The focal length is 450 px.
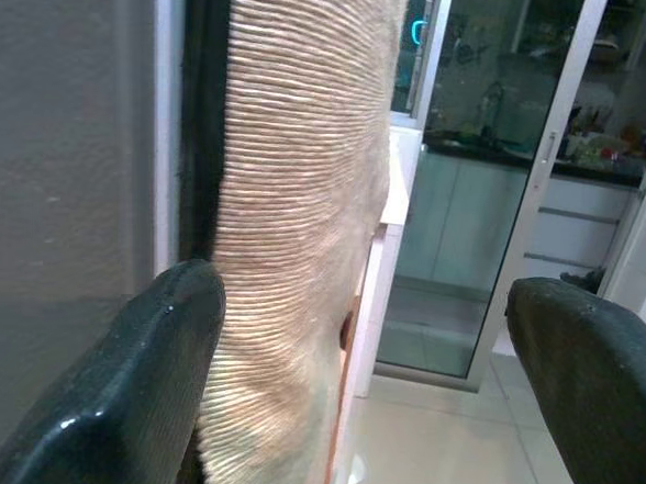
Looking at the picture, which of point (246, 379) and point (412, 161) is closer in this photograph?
point (246, 379)

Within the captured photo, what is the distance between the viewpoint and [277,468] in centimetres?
16.1

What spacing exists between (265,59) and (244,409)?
0.097m

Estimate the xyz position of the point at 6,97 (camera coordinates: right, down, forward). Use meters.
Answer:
(-0.075, -0.034, 0.108)

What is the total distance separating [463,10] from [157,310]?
1.198m

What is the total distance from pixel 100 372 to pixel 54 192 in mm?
75

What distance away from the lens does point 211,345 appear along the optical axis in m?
0.094

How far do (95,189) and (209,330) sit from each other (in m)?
0.054

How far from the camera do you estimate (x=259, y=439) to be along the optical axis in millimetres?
142

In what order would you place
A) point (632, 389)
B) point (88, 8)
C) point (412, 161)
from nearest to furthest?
point (632, 389), point (88, 8), point (412, 161)

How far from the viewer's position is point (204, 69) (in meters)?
0.104

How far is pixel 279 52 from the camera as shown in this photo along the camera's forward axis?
104 mm

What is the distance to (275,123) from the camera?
0.363 ft

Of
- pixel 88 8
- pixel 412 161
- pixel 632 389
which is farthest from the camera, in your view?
pixel 412 161

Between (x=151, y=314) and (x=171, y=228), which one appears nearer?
(x=151, y=314)

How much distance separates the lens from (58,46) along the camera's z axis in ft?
0.341

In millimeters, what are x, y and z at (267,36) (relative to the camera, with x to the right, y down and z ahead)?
(-13, -46, 102)

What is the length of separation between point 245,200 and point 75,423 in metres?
0.069

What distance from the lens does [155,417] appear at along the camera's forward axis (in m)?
0.067

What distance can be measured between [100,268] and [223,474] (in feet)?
0.227

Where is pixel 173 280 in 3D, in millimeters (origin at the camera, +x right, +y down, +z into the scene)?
(-28, 7, 85)

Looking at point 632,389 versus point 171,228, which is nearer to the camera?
point 632,389

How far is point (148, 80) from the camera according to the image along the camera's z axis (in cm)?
10.6
